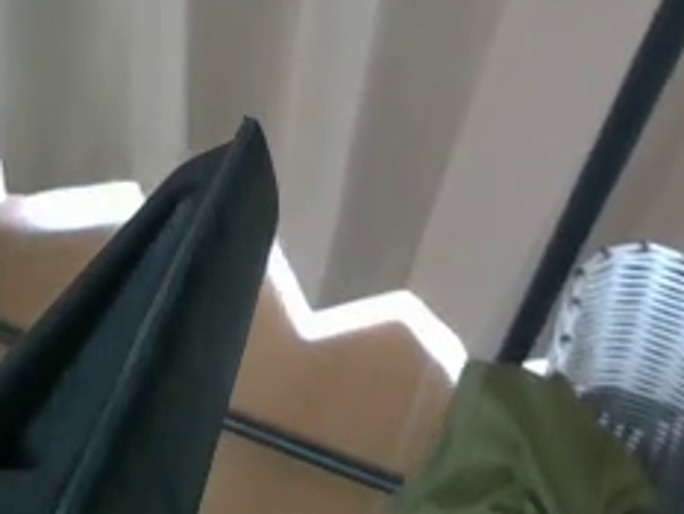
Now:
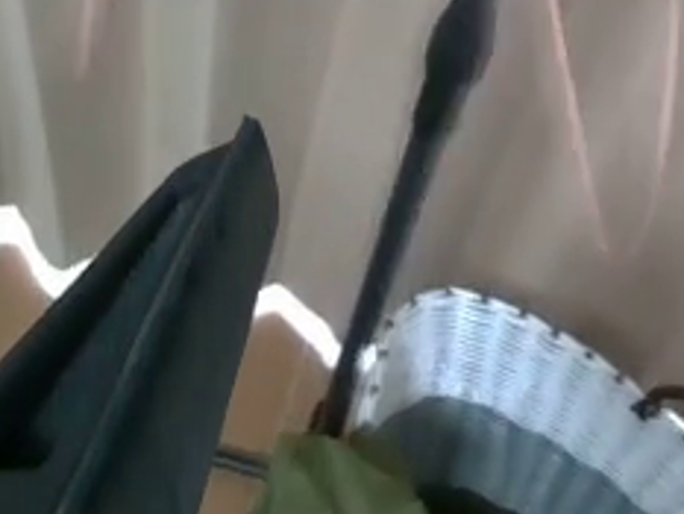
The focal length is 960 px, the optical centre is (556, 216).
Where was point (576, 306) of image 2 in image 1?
out of view
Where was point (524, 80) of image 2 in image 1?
out of view
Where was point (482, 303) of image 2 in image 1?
out of view
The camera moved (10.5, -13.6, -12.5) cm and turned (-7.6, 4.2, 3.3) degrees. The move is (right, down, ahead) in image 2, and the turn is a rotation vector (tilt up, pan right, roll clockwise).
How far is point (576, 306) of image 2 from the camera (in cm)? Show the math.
Match in image 1: out of view, so can't triangulate
Depth by eye ~ 118.2 cm
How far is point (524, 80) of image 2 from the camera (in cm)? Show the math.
Match in image 1: out of view, so can't triangulate
Depth by eye ~ 88.9 cm
